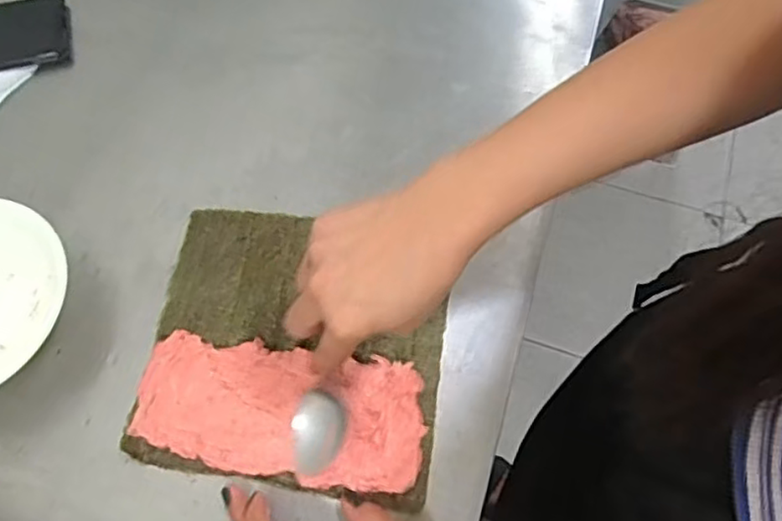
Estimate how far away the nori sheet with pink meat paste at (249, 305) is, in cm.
44.7
